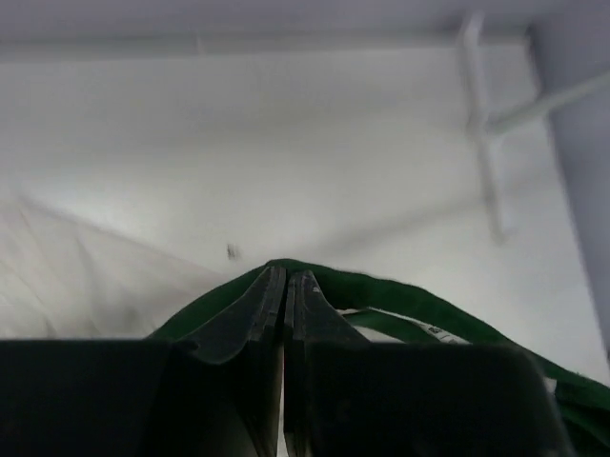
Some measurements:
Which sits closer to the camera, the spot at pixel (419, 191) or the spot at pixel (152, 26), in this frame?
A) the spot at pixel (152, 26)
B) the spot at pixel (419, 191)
A
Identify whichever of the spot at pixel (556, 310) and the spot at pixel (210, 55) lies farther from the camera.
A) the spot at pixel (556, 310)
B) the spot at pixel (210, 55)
A
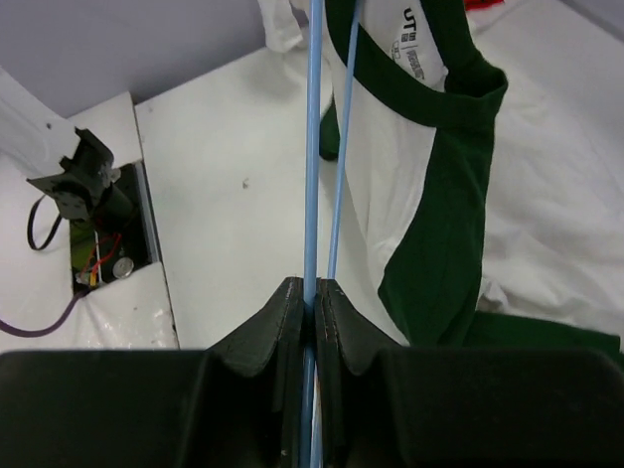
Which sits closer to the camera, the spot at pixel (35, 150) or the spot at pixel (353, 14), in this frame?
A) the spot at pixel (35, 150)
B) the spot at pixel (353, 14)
B
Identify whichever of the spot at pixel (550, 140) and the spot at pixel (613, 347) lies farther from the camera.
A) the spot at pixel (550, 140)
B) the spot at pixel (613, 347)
A
